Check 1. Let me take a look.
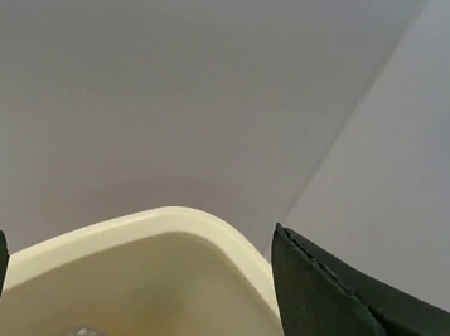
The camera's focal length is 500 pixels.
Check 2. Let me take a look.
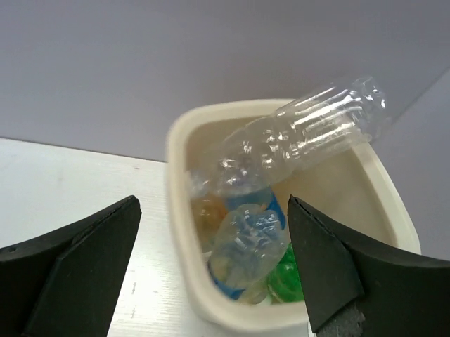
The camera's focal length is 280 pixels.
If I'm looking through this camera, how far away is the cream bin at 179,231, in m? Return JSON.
{"result_m": 0.20}

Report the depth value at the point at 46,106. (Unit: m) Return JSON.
{"result_m": 0.43}

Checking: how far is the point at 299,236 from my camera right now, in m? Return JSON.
{"result_m": 0.13}

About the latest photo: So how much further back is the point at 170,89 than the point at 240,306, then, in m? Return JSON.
{"result_m": 0.19}

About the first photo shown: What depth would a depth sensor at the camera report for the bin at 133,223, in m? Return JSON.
{"result_m": 0.31}

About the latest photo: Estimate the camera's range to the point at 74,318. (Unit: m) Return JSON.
{"result_m": 0.09}

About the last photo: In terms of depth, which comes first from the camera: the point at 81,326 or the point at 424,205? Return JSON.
{"result": "point at 81,326"}

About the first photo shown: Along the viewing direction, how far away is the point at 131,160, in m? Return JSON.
{"result_m": 0.36}

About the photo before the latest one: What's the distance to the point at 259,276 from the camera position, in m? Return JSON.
{"result_m": 0.31}

